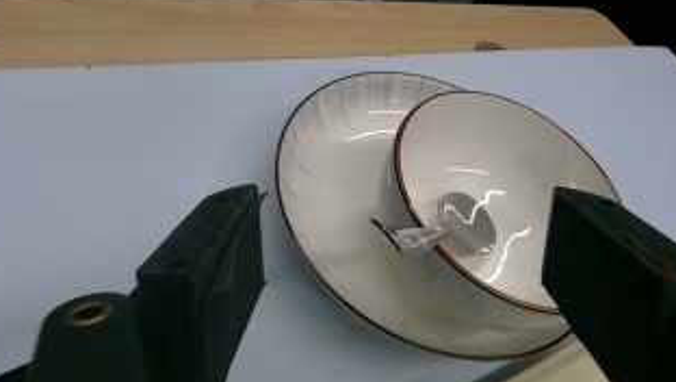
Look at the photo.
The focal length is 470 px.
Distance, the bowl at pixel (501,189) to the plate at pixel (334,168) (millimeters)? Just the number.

90

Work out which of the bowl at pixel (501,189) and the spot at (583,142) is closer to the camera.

bowl at pixel (501,189)

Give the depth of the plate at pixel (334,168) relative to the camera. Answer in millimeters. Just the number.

261

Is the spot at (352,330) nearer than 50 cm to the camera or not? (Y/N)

Y.

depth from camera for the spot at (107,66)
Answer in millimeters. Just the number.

297

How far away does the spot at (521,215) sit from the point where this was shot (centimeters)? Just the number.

24

